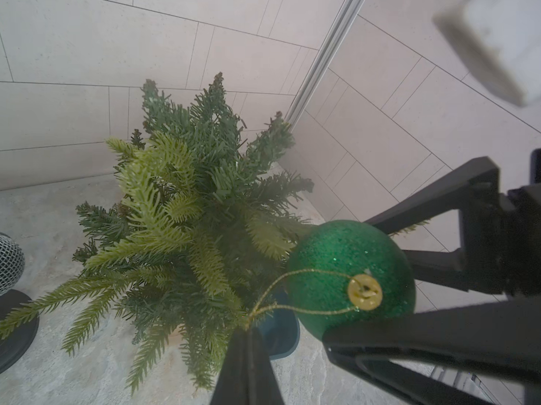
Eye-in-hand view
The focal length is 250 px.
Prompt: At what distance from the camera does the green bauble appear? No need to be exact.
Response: 11 cm

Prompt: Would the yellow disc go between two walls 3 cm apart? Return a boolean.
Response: True

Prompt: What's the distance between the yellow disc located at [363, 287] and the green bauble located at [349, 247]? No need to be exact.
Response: 2 cm

